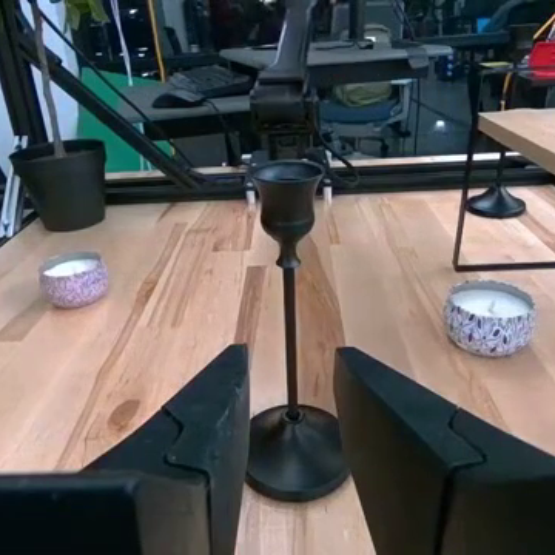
Give your best guess for how wide the bowl @ (74, 278) is. In m, please. Answer in JSON.
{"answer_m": 0.059}
So how far is the white candle @ (495, 302) from the bowl @ (74, 278)? In m, please. Answer in JSON.
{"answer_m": 0.355}
depth from camera for the bowl @ (74, 278)
In m, please. Answer in JSON.
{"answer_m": 0.458}
